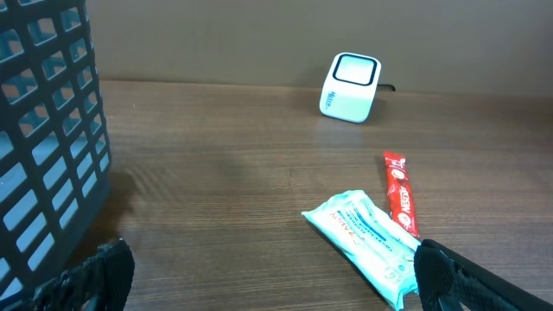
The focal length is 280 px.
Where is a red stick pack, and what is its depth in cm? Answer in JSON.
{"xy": [400, 194], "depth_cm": 34.9}
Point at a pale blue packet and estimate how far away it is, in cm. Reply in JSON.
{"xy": [378, 246], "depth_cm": 26.6}
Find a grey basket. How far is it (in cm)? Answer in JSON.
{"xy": [54, 141], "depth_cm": 21.3}
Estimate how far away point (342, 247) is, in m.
0.268
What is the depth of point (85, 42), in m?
0.235
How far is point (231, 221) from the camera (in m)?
0.308
